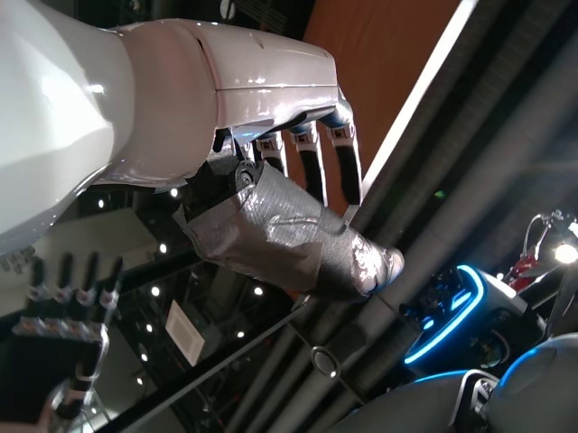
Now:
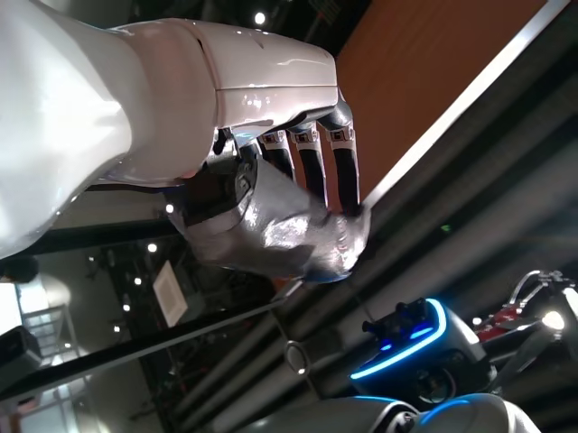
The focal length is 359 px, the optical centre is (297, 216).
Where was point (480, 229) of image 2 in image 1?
[470, 191]
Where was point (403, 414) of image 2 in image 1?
[479, 382]
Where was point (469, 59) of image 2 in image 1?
[430, 29]
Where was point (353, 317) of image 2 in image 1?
[369, 307]
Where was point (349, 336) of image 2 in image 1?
[370, 327]
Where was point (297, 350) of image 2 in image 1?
[324, 354]
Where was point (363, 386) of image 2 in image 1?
[420, 368]
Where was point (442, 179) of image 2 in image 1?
[421, 153]
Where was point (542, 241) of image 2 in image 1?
[530, 187]
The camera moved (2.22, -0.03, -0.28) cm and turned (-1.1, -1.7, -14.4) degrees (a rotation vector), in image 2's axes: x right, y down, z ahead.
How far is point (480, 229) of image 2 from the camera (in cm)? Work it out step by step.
Same point in image 1: (470, 191)
Lens distortion: small
Without the rotation = (470, 191) rotated by (1.1, 1.7, 14.4) degrees = (485, 230)
Disparity in x = 485 − 480 = 5 px, too small to triangulate
Depth ≈ 201.7 cm
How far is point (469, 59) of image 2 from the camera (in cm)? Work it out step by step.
Same point in image 1: (430, 29)
Lens distortion: small
Without the rotation = (430, 29) rotated by (1.1, 1.7, 14.4) degrees = (488, 59)
Disparity in x = 488 − 469 = 19 px
Pixels from centre = 488 − 297 = 191 px
Depth = (focal length × move right − pixels from centre × move ahead) ÷ disparity = (359 × 2.22 − 191 × (-0.28)) ÷ 19 = (796.98 − (-53.48)) ÷ 19 = 850.46 ÷ 19 = 44.8 cm
